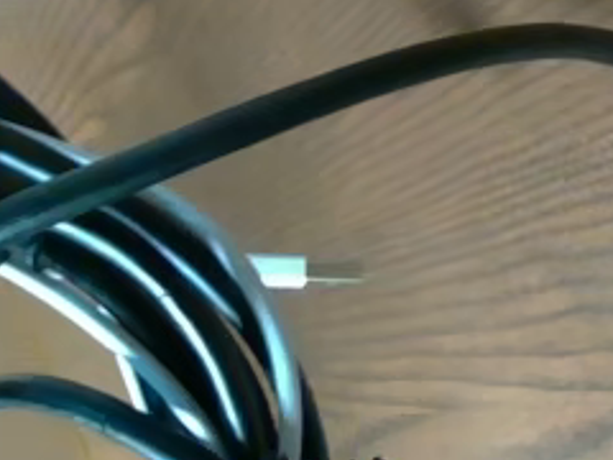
[request] Estimate the true distance between the spot at [586, 438] and the spot at [67, 433]. Tell me briefly.
[reply] Just about 75.6 cm.
[request] Estimate the true distance between the spot at [42, 159] and the spot at [279, 417]. Tell me briefly.
[reply] Just about 4.3 cm.
[request] Estimate the true distance between the spot at [504, 154] and the spot at [26, 8]. Tell me briefly.
[reply] Just about 36.2 cm.
[request] For this image, determine the depth of the spot at [26, 8]. Tell me briefly.
[reply] About 48.5 cm.
[request] quick check: the spot at [279, 417] or the spot at [67, 433] closer to cam? Answer in a sentence.
[reply] The spot at [279, 417] is nearer the lens.
[request] Let me know the depth of the spot at [42, 159]. Tell me briefly.
[reply] 9.8 cm or so.
[request] Tell me how far into the scene the spot at [504, 154] sits, measured from the camera. Tell me briefly.
[reply] Estimated at 21.3 cm.
[request] Could you estimate how far the spot at [438, 422] is from the camera? Answer in a sentence.
[reply] It's roughly 29.0 cm from the lens.
